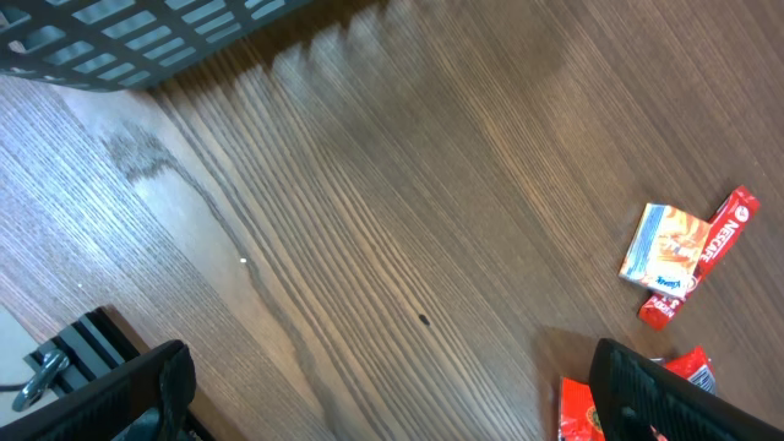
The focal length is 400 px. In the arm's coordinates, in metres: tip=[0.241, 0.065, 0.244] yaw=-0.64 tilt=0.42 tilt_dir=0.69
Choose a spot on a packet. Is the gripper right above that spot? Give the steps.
Packet: pixel (736, 212)
Where the gripper would land: (360, 246)
Offset right in the picture ≈ 0.357 m
Offset up in the picture ≈ 0.031 m
Picture right, in the arm's axes = (cos(yaw), sin(yaw)) = (cos(-0.64), sin(-0.64)) = (0.802, -0.597)
Picture up, in the arm's axes = (-sin(yaw), cos(yaw)) = (0.597, 0.802)
Move = offset right · picture right + offset up · picture up = 0.357 · (0.802, -0.597) + 0.031 · (0.597, 0.802) = (0.305, -0.188) m
New position = tip + move = (0.241, 0.065) + (0.305, -0.188) = (0.546, -0.123) m
Distance to move = √(0.305² + (-0.188)²) = 0.358 m
Lined up (within 0.02 m)? 0.358 ≥ 0.02, so no
